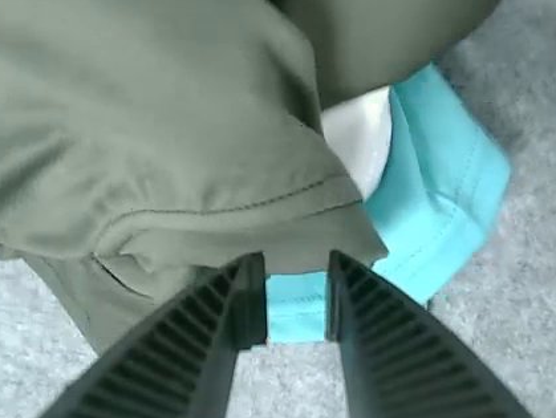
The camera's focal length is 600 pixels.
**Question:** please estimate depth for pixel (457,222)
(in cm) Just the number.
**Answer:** 20.7

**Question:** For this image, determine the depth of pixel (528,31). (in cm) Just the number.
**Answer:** 22.9

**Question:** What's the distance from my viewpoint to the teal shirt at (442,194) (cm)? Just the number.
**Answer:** 20.9

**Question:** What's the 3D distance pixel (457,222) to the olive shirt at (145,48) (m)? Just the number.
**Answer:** 0.122

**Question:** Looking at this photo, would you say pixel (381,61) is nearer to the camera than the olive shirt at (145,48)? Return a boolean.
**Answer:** false

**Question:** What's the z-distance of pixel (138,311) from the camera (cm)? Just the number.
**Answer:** 24.4

